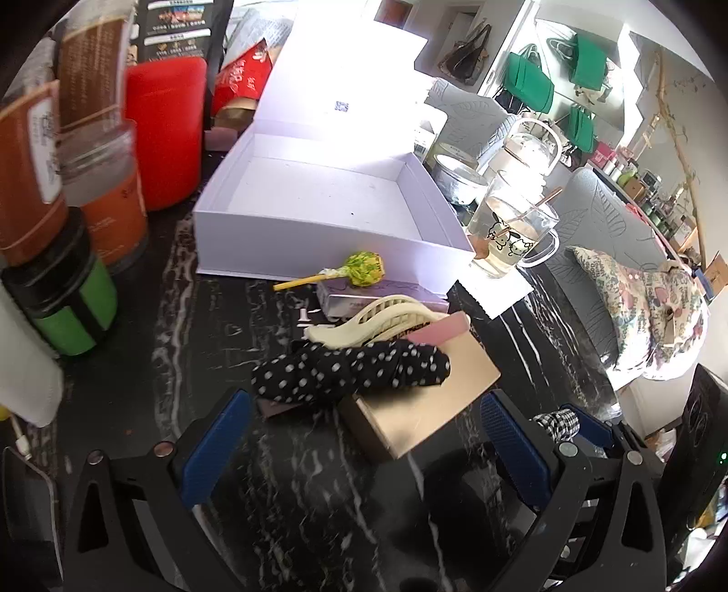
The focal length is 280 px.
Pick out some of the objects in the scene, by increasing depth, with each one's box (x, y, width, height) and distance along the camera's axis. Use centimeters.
1. black polka dot scrunchie: [252, 340, 198, 63], 12.8 cm
2. brown cardboard box: [338, 332, 162, 130], 13.0 cm
3. small purple box: [317, 278, 132, 43], 17.3 cm
4. yellow lollipop: [273, 251, 111, 40], 18.5 cm
5. glass mug: [467, 170, 92, 108], 24.0 cm
6. open white box: [194, 11, 280, 283], 33.7 cm

